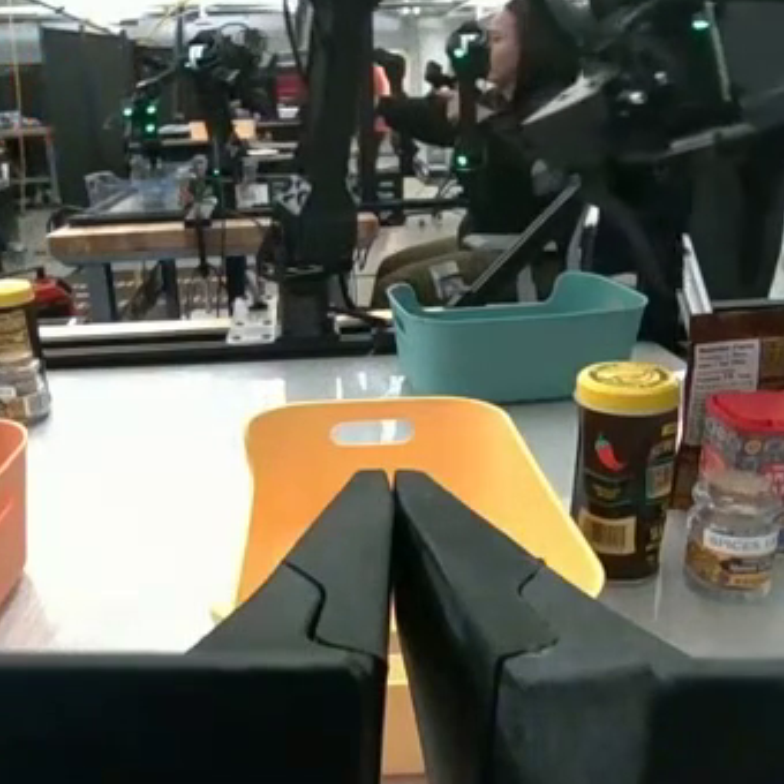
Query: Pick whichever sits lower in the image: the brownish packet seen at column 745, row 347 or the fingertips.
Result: The fingertips.
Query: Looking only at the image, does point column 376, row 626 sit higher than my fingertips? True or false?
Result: False.
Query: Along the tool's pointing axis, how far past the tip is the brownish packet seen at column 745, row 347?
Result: About 12.0 inches.
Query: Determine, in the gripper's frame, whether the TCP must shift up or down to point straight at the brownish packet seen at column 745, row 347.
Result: Down.
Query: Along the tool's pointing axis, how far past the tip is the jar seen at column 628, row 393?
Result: About 9.4 inches.
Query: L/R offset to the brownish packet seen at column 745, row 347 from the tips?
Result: Right by 8.9 inches.
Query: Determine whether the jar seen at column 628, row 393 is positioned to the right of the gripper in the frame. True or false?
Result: True.
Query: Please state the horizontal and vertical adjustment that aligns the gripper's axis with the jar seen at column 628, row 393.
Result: Right by 5.2 inches, down by 2.9 inches.
